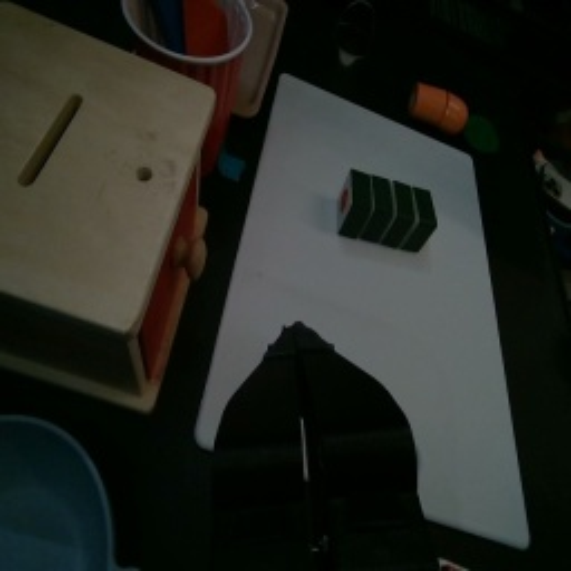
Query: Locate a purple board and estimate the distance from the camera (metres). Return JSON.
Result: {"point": null, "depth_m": null}
Query: Where in the image do you see the wooden box, and how far from the camera (in metres)? Return JSON.
Result: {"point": [79, 201], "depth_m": 0.169}
Query: Locate a white cutting board with one point. Return JSON.
Result: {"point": [337, 291]}
Query: Where in the image can you see a dark green sushi roll? Return JSON.
Result: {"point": [384, 206]}
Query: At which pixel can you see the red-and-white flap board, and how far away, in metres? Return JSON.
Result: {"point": null, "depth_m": null}
